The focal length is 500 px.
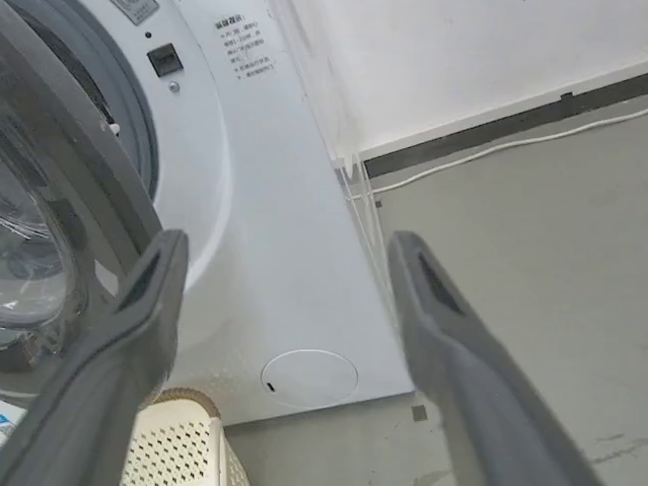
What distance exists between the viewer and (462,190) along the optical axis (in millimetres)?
939

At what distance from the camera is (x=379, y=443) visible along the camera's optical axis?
61.6 cm

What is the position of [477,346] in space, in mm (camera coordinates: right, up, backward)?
(25, -17, -85)

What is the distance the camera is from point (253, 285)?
501 mm

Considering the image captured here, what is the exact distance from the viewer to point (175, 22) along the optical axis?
0.359 meters

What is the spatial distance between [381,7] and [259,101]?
57.8cm

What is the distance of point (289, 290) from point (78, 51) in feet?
0.952

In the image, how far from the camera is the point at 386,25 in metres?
0.871

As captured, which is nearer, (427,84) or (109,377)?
(109,377)

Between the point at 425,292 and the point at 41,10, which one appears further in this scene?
the point at 41,10

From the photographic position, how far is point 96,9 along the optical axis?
35.3cm

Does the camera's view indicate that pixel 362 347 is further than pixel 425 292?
Yes

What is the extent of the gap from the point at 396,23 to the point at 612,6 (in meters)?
0.368

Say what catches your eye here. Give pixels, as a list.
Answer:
- door [34,140]

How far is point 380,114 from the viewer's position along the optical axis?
3.188ft

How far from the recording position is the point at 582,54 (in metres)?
0.917

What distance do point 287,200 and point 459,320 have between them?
0.357 m

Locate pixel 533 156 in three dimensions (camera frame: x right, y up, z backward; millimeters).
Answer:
(381, 159, -943)
